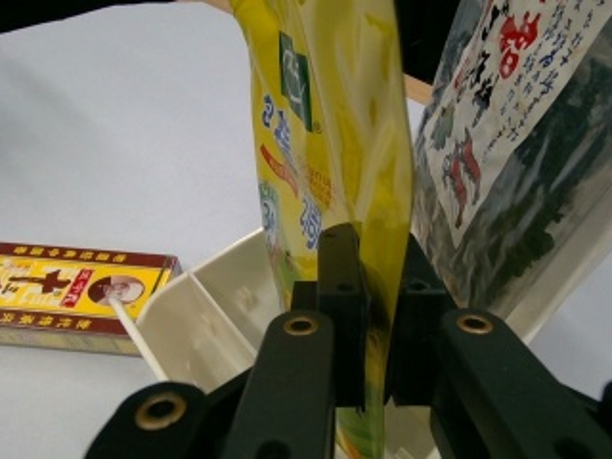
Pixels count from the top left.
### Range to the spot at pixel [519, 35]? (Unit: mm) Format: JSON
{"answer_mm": 152}

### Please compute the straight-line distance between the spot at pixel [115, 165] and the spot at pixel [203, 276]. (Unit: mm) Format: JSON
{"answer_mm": 199}

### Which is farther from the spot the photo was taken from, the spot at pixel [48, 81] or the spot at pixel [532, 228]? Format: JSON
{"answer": "spot at pixel [48, 81]"}

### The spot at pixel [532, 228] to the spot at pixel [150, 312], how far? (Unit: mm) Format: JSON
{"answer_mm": 172}

